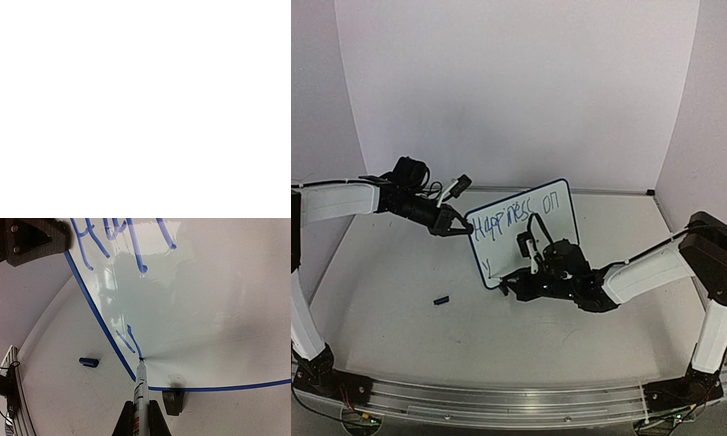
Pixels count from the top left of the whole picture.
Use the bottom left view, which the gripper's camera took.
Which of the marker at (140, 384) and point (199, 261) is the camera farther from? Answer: the marker at (140, 384)
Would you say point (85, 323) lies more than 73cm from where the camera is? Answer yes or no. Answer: no
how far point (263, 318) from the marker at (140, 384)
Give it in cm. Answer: 10.2cm
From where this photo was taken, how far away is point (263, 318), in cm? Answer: 8.6cm
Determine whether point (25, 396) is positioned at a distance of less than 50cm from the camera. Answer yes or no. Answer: yes
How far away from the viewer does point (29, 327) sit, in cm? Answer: 49.8cm
